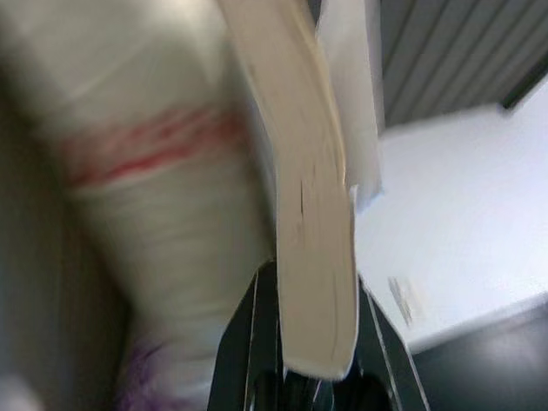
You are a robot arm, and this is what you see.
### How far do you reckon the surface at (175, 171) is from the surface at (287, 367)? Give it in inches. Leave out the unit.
2.2

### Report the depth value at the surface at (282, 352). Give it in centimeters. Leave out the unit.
6.7

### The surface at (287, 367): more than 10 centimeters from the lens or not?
No

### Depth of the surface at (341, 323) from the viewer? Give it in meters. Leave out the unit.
0.065

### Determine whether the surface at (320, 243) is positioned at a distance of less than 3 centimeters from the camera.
No

